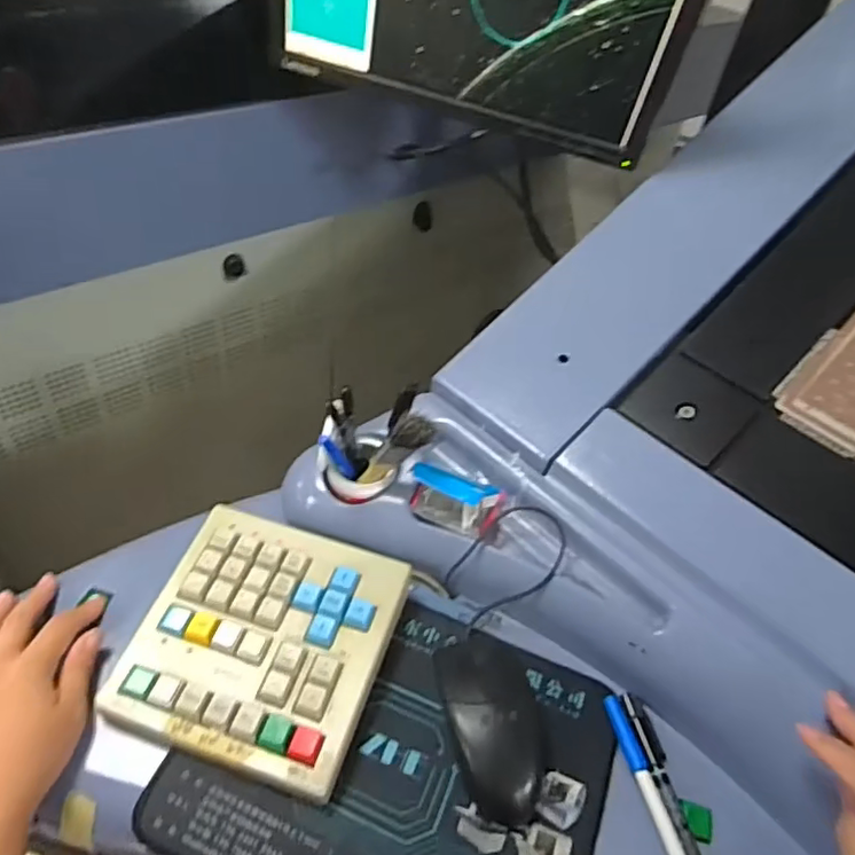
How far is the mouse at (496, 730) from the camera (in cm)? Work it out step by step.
Endpoints: (471, 632), (524, 826)
Physical size: about 13.0 cm
Size in pixels = sqrt((524 - 471)^2 + (826 - 632)^2) = 201 px
Focal length: about 660 px
Depth = focal length * physical size / size in pixels = 660 * 13.0 / 201 = 42.7 cm
